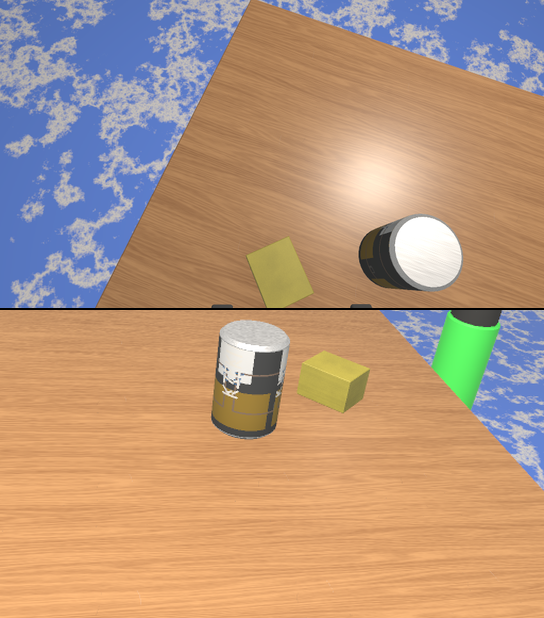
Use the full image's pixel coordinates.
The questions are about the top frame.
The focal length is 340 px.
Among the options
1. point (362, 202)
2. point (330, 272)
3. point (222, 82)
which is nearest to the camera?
point (330, 272)

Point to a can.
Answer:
(412, 254)

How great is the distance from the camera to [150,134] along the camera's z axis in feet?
4.196

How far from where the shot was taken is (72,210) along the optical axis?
46.01 inches

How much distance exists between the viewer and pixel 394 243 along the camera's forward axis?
1.095ft

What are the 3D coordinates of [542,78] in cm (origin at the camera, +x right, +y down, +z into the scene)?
(116.8, -32.6, 147.5)

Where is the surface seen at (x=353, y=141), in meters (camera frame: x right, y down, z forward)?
(0.116, -0.018, 0.488)

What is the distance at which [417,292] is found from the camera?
0.424 meters

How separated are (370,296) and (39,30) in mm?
1614

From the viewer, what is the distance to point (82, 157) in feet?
4.052

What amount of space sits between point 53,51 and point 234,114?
1260mm

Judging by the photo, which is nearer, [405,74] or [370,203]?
[370,203]

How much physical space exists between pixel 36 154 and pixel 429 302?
4.359 ft

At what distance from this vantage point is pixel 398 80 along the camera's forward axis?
0.528 m

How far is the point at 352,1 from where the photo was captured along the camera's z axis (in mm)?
1559

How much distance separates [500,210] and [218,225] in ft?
1.257

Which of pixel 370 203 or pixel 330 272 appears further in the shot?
pixel 370 203

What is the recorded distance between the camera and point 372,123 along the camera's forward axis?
1.640 feet

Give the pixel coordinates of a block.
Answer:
(279, 274)
